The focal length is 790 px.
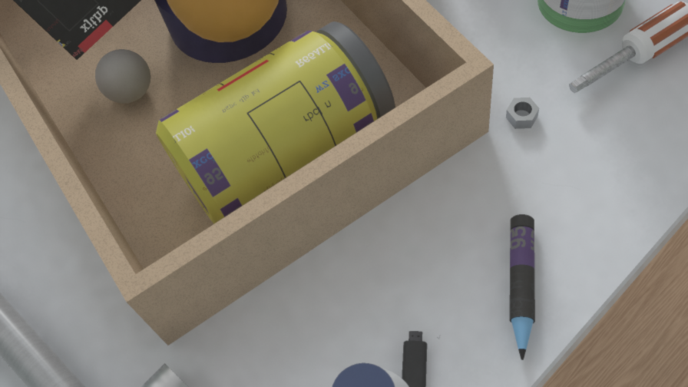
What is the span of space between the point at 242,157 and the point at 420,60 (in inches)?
6.19

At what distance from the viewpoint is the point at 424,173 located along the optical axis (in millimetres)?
541

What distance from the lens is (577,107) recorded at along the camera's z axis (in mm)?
556

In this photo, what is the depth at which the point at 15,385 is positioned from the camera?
1.648 feet

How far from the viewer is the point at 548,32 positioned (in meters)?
0.59

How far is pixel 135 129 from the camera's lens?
58.7 cm

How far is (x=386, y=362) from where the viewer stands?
0.48 m

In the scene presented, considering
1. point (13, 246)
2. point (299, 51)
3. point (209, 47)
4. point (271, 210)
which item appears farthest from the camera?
point (209, 47)

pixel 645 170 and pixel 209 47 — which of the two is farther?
pixel 209 47

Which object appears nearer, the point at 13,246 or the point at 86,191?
the point at 86,191

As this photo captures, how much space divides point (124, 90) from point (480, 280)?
0.940ft

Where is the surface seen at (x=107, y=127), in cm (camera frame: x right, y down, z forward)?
(-17.7, -5.0, 59.1)

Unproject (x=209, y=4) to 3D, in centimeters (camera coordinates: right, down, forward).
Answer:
(-8.5, -11.8, 49.7)

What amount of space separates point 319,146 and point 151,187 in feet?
0.46

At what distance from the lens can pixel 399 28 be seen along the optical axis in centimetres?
55.5

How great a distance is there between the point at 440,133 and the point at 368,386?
20.4cm

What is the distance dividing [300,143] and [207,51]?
156mm

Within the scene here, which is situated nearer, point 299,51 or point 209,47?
point 299,51

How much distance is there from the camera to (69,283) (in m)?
0.53

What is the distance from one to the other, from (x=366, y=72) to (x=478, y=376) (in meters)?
0.20

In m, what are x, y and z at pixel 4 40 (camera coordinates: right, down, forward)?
(-0.275, -0.124, 0.641)

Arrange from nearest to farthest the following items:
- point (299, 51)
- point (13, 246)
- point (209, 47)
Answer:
point (299, 51) → point (13, 246) → point (209, 47)

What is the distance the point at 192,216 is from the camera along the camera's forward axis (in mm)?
545
